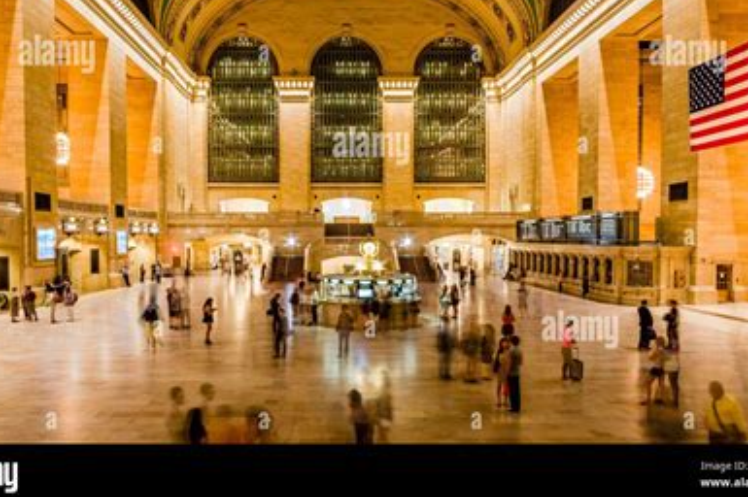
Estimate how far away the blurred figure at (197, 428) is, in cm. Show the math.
Endpoints: (193, 407), (198, 444)
Physical span ≈ 32.5 cm
Span in the image = √((198 − 193)² + (444 − 407)²) = 37 px
Focal length ≈ 660 px
Distance = focal length × physical span ÷ span in the image = 660 × 32.5 ÷ 37 = 579.7 cm
